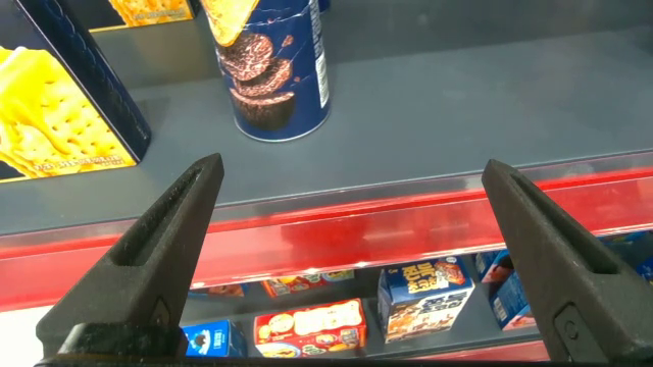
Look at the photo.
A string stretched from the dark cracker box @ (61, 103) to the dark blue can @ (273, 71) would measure 113mm.
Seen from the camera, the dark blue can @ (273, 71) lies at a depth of 179mm.
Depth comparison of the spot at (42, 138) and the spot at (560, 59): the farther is the spot at (560, 59).
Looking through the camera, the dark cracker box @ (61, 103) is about 175mm away.
